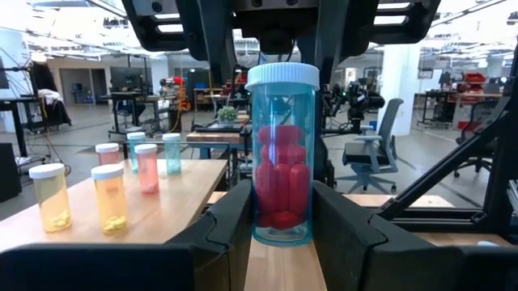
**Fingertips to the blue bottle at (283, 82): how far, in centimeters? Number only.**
4.5

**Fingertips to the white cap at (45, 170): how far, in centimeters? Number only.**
24.3

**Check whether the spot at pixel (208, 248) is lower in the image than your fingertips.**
yes

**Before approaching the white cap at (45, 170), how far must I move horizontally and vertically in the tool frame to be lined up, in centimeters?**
left: 20.7 and down: 4.6

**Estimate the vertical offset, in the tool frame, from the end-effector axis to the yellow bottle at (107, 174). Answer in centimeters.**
down: 4.6

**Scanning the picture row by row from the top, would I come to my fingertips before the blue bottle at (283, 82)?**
no

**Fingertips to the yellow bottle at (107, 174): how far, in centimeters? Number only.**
19.1

